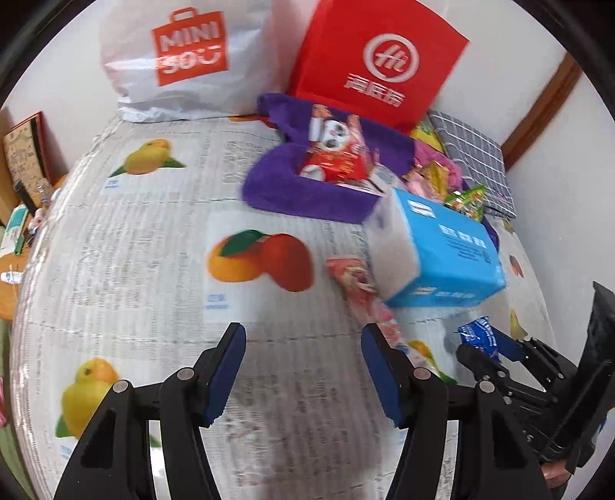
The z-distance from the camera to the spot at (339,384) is 15 cm.
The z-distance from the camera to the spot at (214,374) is 7 cm.
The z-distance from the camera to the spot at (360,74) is 25 cm.
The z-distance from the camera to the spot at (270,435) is 12 cm.
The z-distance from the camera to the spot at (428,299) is 18 cm.
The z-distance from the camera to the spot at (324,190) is 19 cm.
